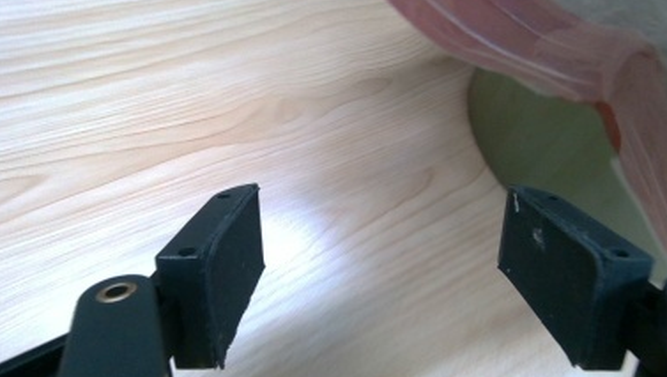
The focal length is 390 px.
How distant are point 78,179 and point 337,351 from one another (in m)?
0.123

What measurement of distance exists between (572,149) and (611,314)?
0.327 ft

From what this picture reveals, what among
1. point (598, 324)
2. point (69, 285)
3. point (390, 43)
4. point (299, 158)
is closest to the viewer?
point (598, 324)

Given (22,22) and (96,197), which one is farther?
(22,22)

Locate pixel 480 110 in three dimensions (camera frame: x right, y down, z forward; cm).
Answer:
(7.3, -3.9, 18.9)

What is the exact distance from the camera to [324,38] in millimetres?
215

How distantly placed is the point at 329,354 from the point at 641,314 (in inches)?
3.77

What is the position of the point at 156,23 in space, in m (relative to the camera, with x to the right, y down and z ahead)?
(-0.094, -0.088, 0.207)

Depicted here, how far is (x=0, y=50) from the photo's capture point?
187 mm

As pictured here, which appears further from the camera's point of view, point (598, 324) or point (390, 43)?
point (390, 43)

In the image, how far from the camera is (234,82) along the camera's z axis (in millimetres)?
192

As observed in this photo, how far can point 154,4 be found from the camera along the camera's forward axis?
21.4 centimetres

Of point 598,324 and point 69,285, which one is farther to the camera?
point 69,285

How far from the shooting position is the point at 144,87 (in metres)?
0.184

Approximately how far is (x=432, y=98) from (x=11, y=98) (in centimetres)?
19.8

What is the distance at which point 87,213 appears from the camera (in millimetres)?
151

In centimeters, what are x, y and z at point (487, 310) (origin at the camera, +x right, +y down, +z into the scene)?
(6.0, 4.8, 14.8)

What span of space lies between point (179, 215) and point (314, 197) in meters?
0.055

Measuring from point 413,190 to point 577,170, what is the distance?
6.6cm

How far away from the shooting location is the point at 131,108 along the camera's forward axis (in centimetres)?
17.8

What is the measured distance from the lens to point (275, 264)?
0.488ft

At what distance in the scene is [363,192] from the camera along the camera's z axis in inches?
6.65

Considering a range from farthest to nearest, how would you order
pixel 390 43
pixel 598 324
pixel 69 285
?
1. pixel 390 43
2. pixel 69 285
3. pixel 598 324
